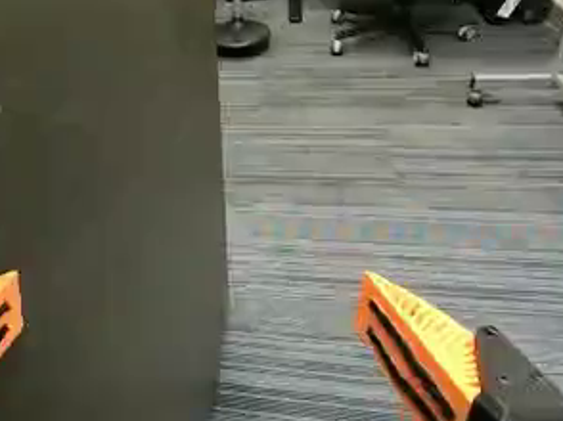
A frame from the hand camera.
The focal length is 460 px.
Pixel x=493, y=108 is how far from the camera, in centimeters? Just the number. 192.2
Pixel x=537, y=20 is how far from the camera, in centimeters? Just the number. 248.4
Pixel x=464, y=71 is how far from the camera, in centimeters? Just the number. 213.1
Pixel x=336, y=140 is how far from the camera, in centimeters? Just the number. 174.5
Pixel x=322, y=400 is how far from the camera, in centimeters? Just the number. 105.8
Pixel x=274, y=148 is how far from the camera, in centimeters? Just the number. 169.8
